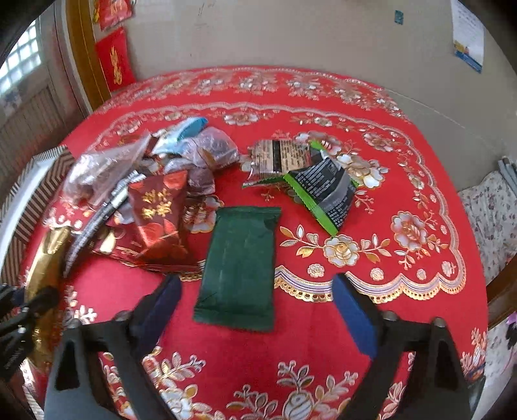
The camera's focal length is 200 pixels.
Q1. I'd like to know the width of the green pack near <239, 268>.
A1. Around 1.9 inches across.

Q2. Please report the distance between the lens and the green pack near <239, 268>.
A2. Somewhere near 5.1 inches.

